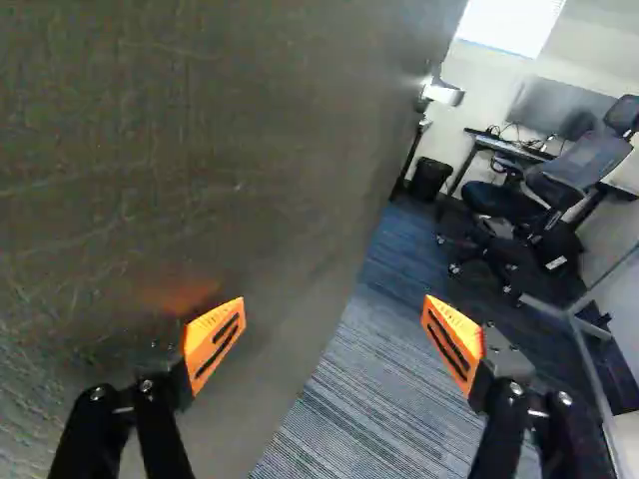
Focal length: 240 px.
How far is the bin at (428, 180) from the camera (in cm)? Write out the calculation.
True size: about 33.2 cm
Opposite edges: (414, 174), (442, 187)
Size in pixels = sqrt((442 - 414)^2 + (187 - 174)^2) = 31 px
Depth = focal length * true size / size in pixels = 240 * 33.2 / 31 = 257.0 cm
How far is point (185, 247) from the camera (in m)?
0.126
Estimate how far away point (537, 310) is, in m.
1.556
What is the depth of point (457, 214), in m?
2.563
